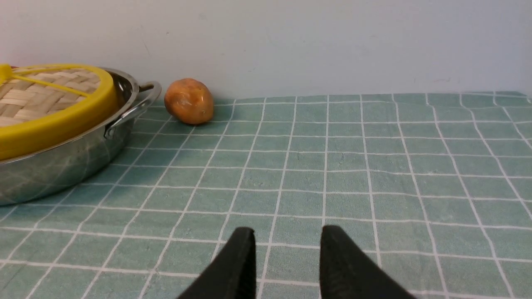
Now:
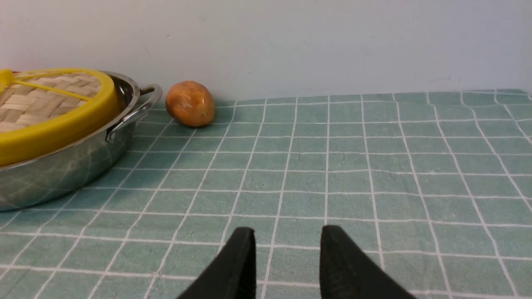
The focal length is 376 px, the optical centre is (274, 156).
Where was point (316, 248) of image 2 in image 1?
[314, 247]
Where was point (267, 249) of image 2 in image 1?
[265, 247]
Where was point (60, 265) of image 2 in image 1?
[57, 261]
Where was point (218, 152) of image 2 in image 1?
[217, 150]
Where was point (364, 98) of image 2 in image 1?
[363, 98]
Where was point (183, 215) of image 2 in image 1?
[181, 212]
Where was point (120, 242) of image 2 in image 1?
[117, 238]
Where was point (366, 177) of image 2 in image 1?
[365, 177]
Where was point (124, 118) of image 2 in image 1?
[123, 114]
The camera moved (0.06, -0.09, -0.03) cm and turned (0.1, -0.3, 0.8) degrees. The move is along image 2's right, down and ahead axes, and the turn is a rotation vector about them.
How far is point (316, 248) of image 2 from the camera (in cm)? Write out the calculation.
In image 1: (314, 247)
Lens distortion: small
Corrected for the turn = (314, 247) rotated by (-0.1, 0.3, -0.8) degrees = (317, 247)
Shift in x = 317 − 316 = 1 px, too small to triangulate
Depth by eye ≈ 30.5 cm
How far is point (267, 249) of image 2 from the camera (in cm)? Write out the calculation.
In image 1: (265, 247)
Lens distortion: small
Corrected for the turn = (265, 247) rotated by (-0.1, 0.3, -0.8) degrees = (268, 248)
Shift in x = 268 − 267 = 1 px, too small to triangulate
Depth by eye ≈ 30.7 cm
